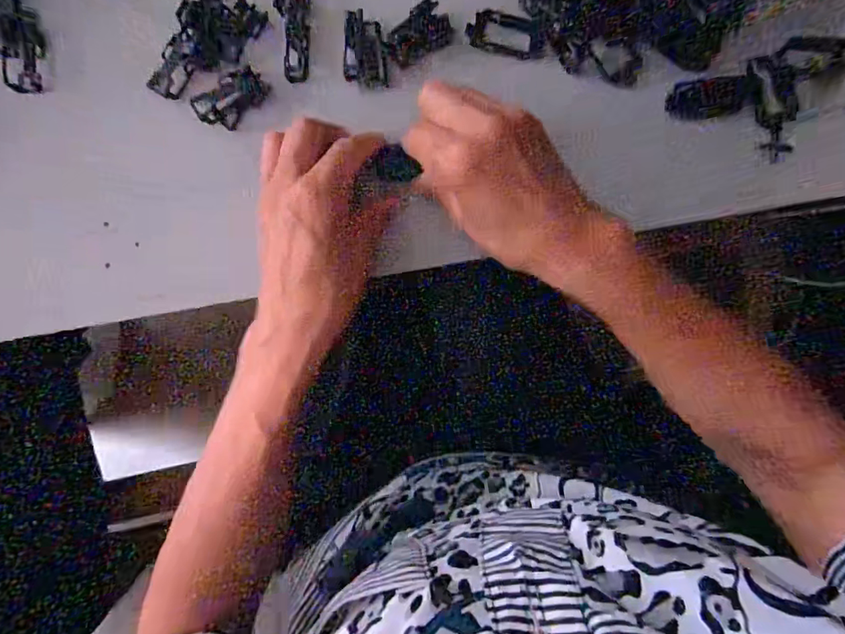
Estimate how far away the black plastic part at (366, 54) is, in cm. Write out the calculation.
Edge pixels: (359, 9), (368, 88)
True size: about 5.1 cm
Apparent size = sqrt((368 - 359)^2 + (88 - 9)^2) = 80 px
Focal length: about 500 px
Distance = focal length * true size / apparent size = 500 * 5.1 / 80 = 31.9 cm
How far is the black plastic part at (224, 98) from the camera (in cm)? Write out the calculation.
Edge pixels: (198, 118), (260, 74)
True size: about 5.0 cm
Apparent size = sqrt((260 - 198)^2 + (118 - 74)^2) = 76 px
Distance = focal length * true size / apparent size = 500 * 5.0 / 76 = 32.9 cm
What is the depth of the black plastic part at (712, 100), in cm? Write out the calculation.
Edge pixels: (664, 102), (749, 94)
True size: about 5.6 cm
Apparent size = sqrt((749 - 664)^2 + (102 - 94)^2) = 85 px
Distance = focal length * true size / apparent size = 500 * 5.6 / 85 = 32.9 cm
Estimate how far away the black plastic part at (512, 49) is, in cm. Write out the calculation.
Edge pixels: (466, 25), (545, 43)
True size: about 5.4 cm
Apparent size = sqrt((545 - 466)^2 + (43 - 25)^2) = 81 px
Distance = focal length * true size / apparent size = 500 * 5.4 / 81 = 33.3 cm
